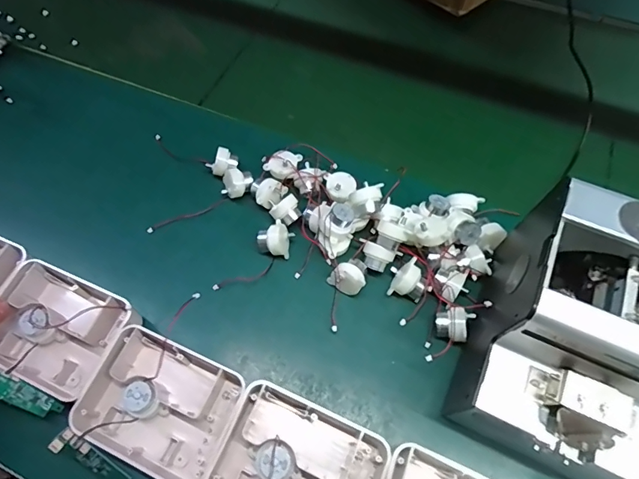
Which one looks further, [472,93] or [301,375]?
[472,93]

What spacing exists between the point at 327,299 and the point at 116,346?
0.20 metres

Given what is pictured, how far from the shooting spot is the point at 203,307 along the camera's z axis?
44.8 cm

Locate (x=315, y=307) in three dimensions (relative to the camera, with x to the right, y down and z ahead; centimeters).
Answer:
(-0.5, 6.8, 44.1)

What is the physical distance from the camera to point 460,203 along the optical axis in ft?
1.57

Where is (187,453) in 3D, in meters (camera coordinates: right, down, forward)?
(-0.116, 0.188, 0.376)

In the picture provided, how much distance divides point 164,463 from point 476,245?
1.156ft

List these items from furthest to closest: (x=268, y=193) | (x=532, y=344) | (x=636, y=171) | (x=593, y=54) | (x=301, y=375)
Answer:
1. (x=593, y=54)
2. (x=636, y=171)
3. (x=268, y=193)
4. (x=301, y=375)
5. (x=532, y=344)

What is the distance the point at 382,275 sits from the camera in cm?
45.7

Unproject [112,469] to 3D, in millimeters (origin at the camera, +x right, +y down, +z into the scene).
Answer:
(-177, 197, 359)

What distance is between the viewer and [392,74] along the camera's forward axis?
0.81 meters

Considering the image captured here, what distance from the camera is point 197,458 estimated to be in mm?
374

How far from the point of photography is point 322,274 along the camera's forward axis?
1.486 feet

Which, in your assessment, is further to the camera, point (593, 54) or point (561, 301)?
point (593, 54)

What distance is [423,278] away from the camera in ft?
1.45

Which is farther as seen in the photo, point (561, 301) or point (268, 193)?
point (268, 193)

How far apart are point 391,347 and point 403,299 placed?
1.98 inches

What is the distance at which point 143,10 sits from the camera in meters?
0.61

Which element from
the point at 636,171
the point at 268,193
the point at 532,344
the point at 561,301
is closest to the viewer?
the point at 561,301

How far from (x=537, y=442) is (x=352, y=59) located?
63.8 cm

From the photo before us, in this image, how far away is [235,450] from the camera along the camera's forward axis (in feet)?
1.22

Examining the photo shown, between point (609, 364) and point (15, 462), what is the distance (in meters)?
0.47

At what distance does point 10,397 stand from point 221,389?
0.18 meters
